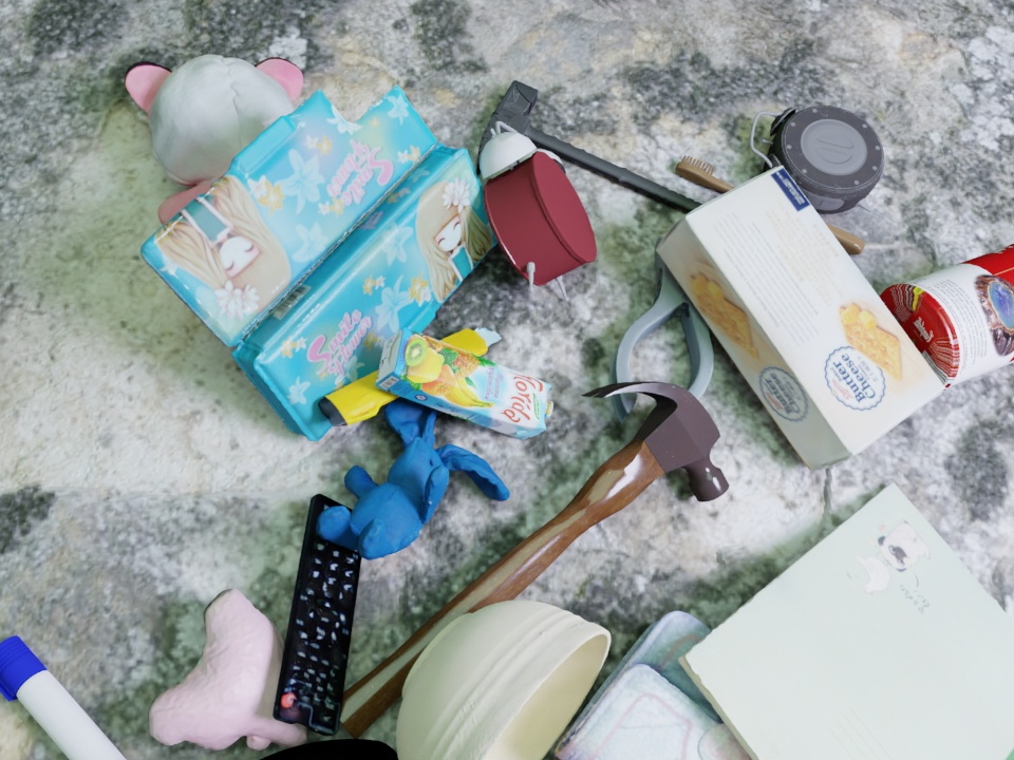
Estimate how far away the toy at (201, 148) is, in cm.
73.7
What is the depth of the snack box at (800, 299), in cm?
71.7
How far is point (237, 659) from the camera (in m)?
0.579
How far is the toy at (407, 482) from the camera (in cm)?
64.4
